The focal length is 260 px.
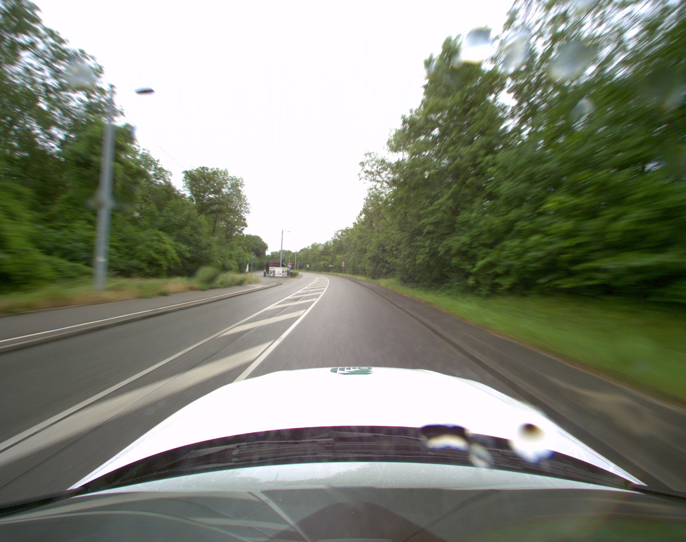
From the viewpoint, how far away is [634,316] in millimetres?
6053

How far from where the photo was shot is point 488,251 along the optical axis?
11.6 metres

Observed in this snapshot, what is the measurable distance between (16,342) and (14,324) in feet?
6.62

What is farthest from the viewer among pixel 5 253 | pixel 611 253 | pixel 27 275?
pixel 27 275

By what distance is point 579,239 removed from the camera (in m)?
6.90

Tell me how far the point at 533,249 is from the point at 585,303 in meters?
2.10

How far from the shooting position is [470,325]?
660 cm

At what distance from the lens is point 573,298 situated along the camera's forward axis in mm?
8086

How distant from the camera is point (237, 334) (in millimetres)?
6265

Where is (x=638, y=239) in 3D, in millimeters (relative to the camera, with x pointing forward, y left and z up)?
(6102, -6918, 700)

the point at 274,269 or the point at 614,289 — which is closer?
the point at 614,289

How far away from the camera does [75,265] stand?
12.8m

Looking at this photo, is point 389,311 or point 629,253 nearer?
point 629,253

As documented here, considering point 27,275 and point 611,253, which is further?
point 27,275

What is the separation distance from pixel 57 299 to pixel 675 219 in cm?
1695

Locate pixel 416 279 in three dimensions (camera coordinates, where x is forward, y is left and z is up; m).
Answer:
(20.64, -5.53, -0.79)

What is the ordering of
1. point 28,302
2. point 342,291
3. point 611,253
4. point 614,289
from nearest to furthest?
1. point 611,253
2. point 614,289
3. point 28,302
4. point 342,291

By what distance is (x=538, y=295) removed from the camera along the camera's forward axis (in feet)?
31.0

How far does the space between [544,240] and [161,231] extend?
82.7 feet

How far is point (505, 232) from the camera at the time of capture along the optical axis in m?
11.6

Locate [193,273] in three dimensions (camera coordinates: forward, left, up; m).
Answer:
(23.89, 14.37, -0.38)

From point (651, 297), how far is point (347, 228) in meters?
73.5

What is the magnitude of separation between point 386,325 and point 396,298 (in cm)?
626
